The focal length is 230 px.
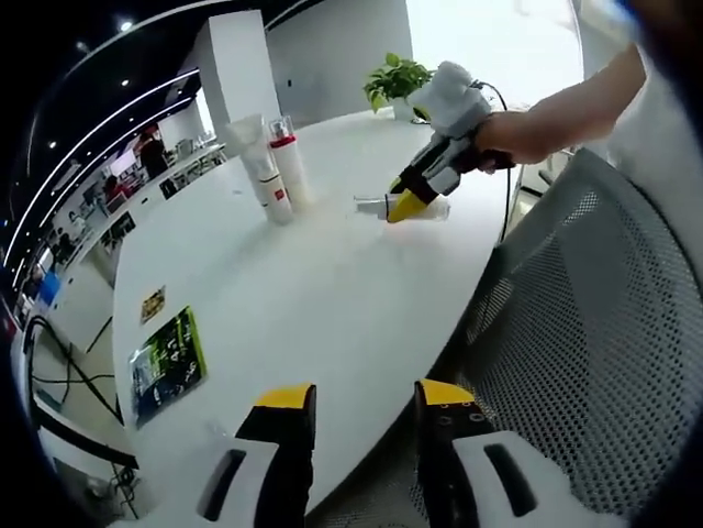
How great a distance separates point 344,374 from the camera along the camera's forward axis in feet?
0.597

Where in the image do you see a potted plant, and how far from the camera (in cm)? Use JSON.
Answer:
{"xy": [398, 79], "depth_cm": 76.3}

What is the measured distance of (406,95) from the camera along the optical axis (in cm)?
80.7

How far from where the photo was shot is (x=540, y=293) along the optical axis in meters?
0.156

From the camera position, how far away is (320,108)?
254.9 cm

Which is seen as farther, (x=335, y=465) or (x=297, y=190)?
(x=297, y=190)

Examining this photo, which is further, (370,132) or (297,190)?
(370,132)

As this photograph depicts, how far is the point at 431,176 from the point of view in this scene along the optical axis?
0.715 feet

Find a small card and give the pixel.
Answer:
(151, 307)

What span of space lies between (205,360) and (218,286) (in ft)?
0.359

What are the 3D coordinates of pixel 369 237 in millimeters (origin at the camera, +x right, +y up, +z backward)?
(10, 52, -302)

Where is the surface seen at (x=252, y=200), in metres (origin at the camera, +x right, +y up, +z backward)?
(-0.240, 0.166, -0.448)

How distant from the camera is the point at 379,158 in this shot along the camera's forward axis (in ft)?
1.695

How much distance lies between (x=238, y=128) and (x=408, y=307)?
13.55 inches

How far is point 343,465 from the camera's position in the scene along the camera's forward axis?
129 millimetres

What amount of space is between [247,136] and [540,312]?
0.420 m

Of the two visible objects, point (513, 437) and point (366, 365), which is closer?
point (513, 437)

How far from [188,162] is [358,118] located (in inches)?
78.96

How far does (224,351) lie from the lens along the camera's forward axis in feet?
0.665

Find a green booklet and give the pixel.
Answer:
[165,363]
